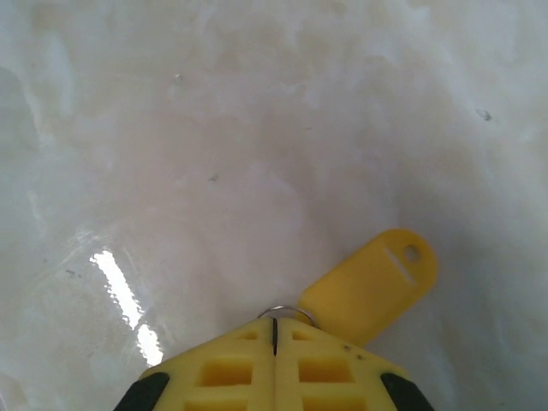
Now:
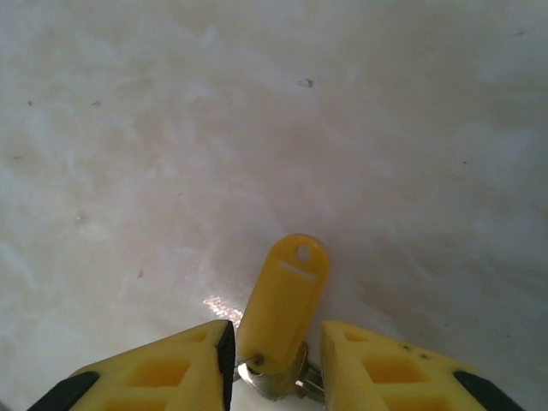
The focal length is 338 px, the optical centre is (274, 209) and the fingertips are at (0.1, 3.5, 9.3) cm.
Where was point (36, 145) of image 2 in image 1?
out of view
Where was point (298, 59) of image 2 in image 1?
[487, 91]
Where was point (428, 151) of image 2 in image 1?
out of view
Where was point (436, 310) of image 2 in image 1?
[498, 384]
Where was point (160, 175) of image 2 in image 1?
[299, 97]
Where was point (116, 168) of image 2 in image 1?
[254, 58]
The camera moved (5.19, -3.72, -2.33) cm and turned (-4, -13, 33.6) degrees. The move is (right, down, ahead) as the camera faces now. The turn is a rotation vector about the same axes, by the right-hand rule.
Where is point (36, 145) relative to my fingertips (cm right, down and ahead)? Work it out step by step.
Match in image 1: out of view, so can't triangulate
Depth by eye ≈ 14.7 cm
Right of the camera ≈ -10.5 cm
Down from the camera ≈ -2.8 cm
From the fingertips = (right, down, depth) - fingertips = (-10.5, -2.8, 14.7) - (0.1, 3.5, 9.3) = (-10.6, -6.3, 5.4) cm
If I closed now, would that point be between the fingertips? no
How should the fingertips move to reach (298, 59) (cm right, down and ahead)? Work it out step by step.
Match in image 1: (487, 91)
Lens distortion: small
Corrected for the turn = (487, 91) rotated by (4, 13, -33.6) degrees = (482, -102)
Parallax in x = 482 - 298 = 184 px
Pixels from centre = 482 - 274 = 208 px
Depth = (focal length * move right - pixels from centre * move ahead) / parallax = (338 * 5.19 - 208 * (-2.33)) / 184 = (1754.22 - (-484.64)) / 184 = 2238.86 / 184 = 12.2 cm
Right of the camera = (x - centre x) * depth / focal length = (298 - 274) * 12.2 / 338 = 0.9 cm
Down from the camera = (y - centre y) * depth / focal length = (59 - 209) * 12.2 / 338 = -5.4 cm
From the fingertips = (right, down, depth) - fingertips = (0.9, -5.4, 12.2) - (0.1, 3.5, 9.3) = (0.8, -8.9, 2.9) cm
If I closed now, would that point be between the fingertips? no
